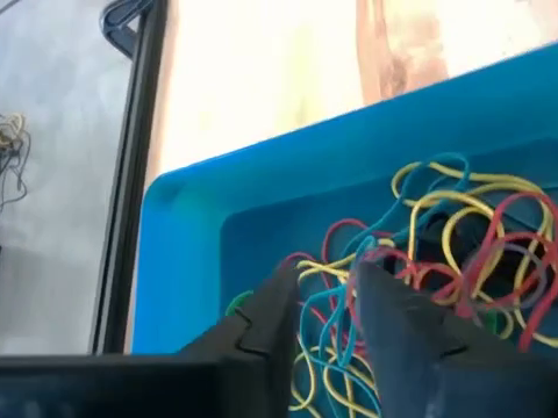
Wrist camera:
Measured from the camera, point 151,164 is 14.4 in away.
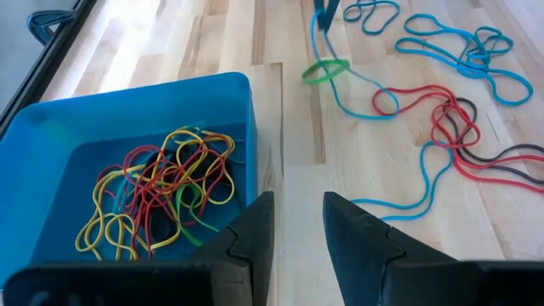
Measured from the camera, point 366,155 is 10.9 in away.
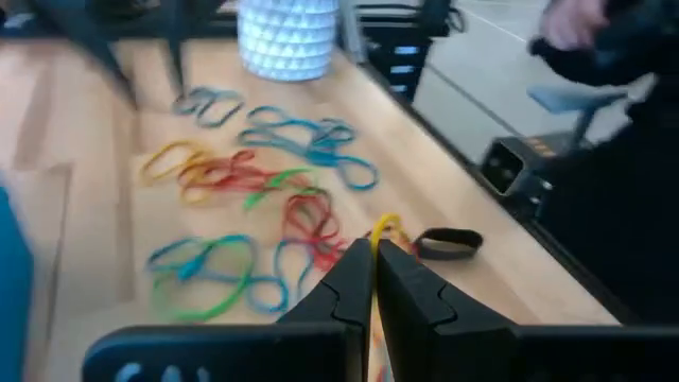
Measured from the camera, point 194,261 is 9.4 in away.
